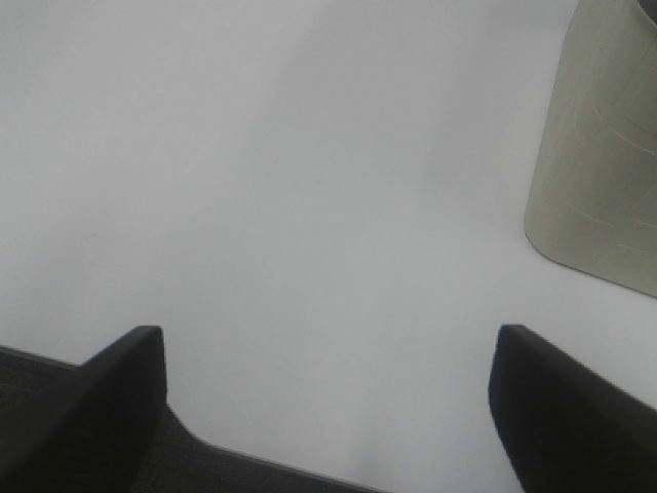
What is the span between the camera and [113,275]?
0.362 m

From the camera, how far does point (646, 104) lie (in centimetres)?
26.4

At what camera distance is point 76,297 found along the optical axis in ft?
1.154

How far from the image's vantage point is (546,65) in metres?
0.521

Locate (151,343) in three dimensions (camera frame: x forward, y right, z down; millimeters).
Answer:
(109, -37, 24)

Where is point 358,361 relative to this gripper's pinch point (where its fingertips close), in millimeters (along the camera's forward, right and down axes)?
(220, 20, 56)

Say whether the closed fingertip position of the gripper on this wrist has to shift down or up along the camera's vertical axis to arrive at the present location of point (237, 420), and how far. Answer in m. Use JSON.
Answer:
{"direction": "down", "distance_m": 0.086}

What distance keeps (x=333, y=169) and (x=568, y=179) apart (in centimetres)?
17.9

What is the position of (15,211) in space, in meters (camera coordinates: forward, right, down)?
(0.387, -0.234, -0.013)

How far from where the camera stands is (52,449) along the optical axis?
0.073 meters

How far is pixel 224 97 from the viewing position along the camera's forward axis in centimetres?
46.9

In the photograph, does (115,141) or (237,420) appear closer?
(237,420)

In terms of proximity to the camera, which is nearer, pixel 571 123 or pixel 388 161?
pixel 571 123

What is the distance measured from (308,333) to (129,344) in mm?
252

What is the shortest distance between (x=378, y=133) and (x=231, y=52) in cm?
16.9

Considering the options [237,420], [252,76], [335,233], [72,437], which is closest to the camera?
[72,437]

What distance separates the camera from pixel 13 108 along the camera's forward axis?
1.457ft

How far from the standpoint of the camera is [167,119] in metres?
0.448

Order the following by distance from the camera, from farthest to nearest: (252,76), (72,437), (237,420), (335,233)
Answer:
1. (252,76)
2. (335,233)
3. (237,420)
4. (72,437)

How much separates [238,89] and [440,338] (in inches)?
11.26

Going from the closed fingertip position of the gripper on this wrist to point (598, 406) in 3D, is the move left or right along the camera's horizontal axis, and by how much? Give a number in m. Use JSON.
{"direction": "right", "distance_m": 0.043}

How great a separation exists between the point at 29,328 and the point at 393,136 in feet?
1.032

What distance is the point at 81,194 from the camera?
1.311 feet

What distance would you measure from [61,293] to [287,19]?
1.144 ft

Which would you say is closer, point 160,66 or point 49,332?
point 49,332

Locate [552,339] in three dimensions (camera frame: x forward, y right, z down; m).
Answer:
(0.357, 0.155, 0.076)

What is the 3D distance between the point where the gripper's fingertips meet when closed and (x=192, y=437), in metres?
0.225
